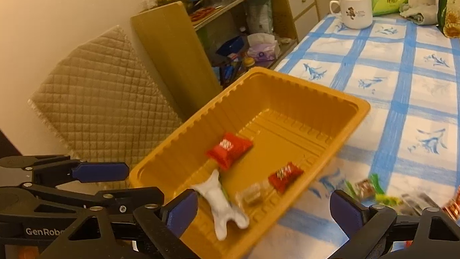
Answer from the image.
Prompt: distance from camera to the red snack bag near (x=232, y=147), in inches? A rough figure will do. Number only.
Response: 14

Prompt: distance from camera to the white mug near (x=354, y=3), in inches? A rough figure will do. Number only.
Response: 20

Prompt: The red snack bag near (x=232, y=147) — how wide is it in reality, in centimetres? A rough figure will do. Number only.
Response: 4

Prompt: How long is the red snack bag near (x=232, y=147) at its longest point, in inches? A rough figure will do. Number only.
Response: 2

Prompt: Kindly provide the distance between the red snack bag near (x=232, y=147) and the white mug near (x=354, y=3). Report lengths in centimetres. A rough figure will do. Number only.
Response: 44

